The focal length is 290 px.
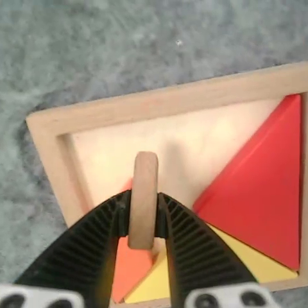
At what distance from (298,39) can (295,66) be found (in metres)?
0.012

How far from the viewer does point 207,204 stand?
0.452ft

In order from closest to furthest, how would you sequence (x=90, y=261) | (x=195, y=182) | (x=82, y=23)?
(x=90, y=261) < (x=82, y=23) < (x=195, y=182)

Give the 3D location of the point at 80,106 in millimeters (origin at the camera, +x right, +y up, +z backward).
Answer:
(-30, 20, -120)

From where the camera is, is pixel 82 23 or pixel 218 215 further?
pixel 218 215

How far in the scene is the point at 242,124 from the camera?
0.128m

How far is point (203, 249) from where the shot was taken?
9.3 centimetres

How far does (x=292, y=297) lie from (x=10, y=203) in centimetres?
17.0

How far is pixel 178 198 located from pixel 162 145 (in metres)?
0.029

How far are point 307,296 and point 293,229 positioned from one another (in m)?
0.063

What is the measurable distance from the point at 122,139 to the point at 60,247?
0.179 ft

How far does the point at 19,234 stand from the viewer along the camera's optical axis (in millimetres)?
150

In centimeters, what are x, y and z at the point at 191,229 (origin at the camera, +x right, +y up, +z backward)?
(1.3, -2.6, -10.1)

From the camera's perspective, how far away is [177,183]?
0.460ft

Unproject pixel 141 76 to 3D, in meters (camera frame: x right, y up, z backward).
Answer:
(-0.005, 0.032, -0.121)

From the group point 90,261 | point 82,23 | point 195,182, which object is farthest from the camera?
point 195,182

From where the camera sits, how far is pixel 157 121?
126 millimetres

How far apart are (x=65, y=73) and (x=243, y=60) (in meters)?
0.073

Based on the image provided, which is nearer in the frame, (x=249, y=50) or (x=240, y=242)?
(x=249, y=50)

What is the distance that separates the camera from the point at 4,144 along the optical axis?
0.130 m

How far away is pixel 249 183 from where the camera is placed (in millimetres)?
134

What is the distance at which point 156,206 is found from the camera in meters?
0.115

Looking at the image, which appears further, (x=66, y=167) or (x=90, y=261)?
(x=66, y=167)
